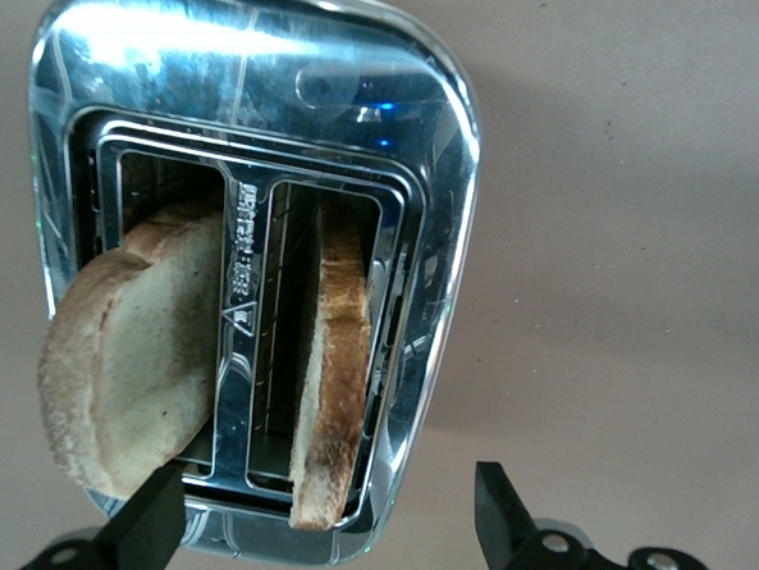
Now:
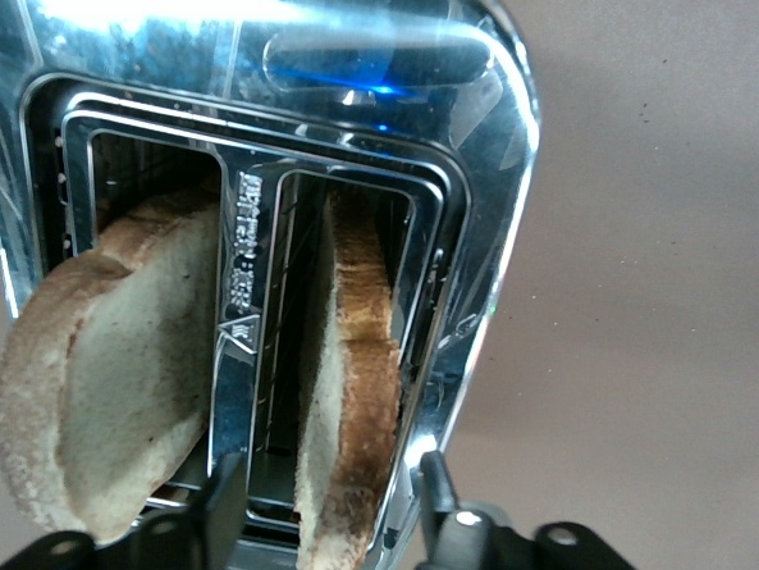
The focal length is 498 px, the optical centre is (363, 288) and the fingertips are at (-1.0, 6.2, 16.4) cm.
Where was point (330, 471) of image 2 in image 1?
[312, 425]
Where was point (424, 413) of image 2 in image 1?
[398, 387]
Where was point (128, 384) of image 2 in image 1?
[147, 361]
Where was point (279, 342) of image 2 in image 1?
[276, 331]
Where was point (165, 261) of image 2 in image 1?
[178, 258]
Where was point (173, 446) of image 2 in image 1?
[183, 423]
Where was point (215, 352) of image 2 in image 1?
[219, 336]
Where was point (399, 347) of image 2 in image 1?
[371, 325]
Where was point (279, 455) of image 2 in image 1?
[278, 437]
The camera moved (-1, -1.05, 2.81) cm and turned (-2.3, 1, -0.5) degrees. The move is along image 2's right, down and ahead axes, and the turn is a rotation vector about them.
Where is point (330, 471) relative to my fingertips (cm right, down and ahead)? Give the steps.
Same point in image 1: (312, 425)
Lens distortion: small
Without the rotation = (312, 425) rotated by (2.3, -1, 0.5) degrees = (303, 403)
Disparity in y = 403 − 471 = -68 px
Pixels from centre = 403 − 288 = 115 px
Depth = (focal length × move down − pixels from centre × move ahead) ÷ disparity = (498 × (-1.05) − 115 × 2.81) ÷ (-68) = (-522.9 − 323.15) ÷ (-68) = -846.05 ÷ (-68) = 12.4 cm
Right of the camera = (x − centre x) × depth ÷ focal length = (330 − 363) × 12.4 ÷ 498 = -0.8 cm
Down from the camera = (y − centre y) × depth ÷ focal length = (471 − 288) × 12.4 ÷ 498 = 4.6 cm
Offset = (right, down, depth) − fingertips = (-0.8, 4.6, 12.4) − (-1.0, 6.2, 16.4) = (0.2, -1.6, -4.0) cm
Between the fingers? no
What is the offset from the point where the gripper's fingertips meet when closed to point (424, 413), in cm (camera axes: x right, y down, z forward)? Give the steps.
Same point in image 1: (398, 387)
Lens distortion: small
Without the rotation = (398, 387) rotated by (2.3, -1, 0.5) degrees = (388, 367)
Disparity in y = 367 − 413 = -46 px
Pixels from centre = 367 − 288 = 79 px
Depth = (focal length × move down − pixels from centre × move ahead) ÷ disparity = (498 × (-1.05) − 79 × 2.81) ÷ (-46) = (-522.9 − 221.99) ÷ (-46) = -744.89 ÷ (-46) = 16.2 cm
Right of the camera = (x − centre x) × depth ÷ focal length = (424 − 363) × 16.2 ÷ 498 = 2.0 cm
Down from the camera = (y − centre y) × depth ÷ focal length = (413 − 288) × 16.2 ÷ 498 = 4.1 cm
Offset = (right, down, depth) − fingertips = (2.0, 4.1, 16.2) − (-1.0, 6.2, 16.4) = (3.0, -2.1, -0.2) cm
Between the fingers? no
